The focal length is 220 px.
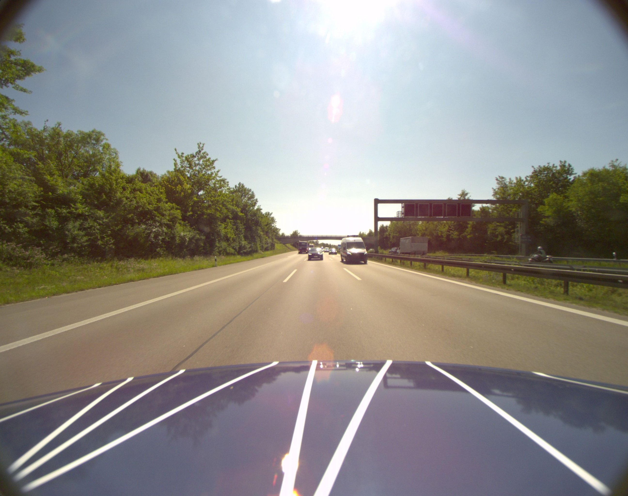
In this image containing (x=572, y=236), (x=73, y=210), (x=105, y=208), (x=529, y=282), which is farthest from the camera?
(x=572, y=236)

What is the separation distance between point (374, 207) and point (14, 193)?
30.2 m

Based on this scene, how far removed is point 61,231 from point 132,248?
435 cm

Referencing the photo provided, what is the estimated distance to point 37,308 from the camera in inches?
270

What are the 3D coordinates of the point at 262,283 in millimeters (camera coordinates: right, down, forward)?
(-2567, 1627, 10858)

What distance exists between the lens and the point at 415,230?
71.5 m

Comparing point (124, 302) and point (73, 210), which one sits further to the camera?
point (73, 210)

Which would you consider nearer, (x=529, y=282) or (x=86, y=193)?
(x=529, y=282)

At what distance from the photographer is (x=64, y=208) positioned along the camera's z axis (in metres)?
12.6

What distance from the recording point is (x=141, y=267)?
15.6 m

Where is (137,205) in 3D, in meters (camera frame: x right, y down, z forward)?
(-13.49, -3.42, 16.79)

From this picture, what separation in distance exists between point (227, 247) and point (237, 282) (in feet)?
79.2

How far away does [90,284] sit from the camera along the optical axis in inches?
448

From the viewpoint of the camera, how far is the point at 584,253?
2505 cm

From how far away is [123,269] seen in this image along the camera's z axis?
14662 millimetres

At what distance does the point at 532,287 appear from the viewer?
308 inches

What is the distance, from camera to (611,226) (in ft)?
71.2

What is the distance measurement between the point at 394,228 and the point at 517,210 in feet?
151

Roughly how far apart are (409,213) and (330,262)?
14399mm

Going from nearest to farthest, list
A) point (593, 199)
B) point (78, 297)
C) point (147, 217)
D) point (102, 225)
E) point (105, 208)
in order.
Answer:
point (78, 297)
point (102, 225)
point (105, 208)
point (147, 217)
point (593, 199)

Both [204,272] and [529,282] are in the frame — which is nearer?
[529,282]

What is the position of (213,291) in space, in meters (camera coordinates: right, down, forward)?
(-4.12, 1.68, 8.91)

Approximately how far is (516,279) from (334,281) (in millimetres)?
6968
